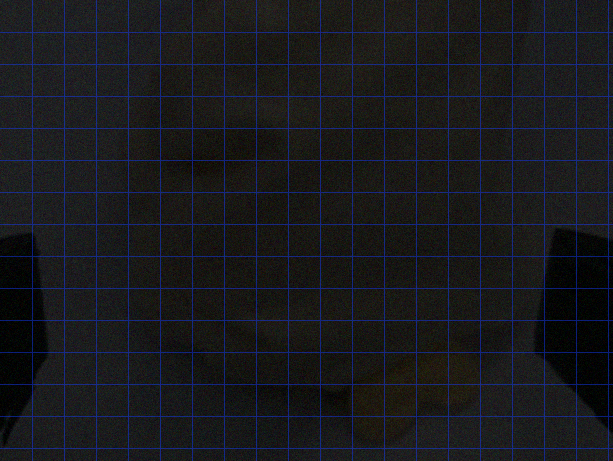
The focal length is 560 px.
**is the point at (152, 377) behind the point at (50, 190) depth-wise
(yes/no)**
No.

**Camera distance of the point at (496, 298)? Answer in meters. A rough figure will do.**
0.18

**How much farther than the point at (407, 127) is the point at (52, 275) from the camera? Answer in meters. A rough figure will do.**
0.07

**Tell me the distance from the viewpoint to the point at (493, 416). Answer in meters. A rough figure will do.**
0.19

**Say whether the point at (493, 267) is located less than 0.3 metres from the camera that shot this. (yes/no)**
Yes.

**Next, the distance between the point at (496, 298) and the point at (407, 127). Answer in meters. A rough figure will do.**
0.07

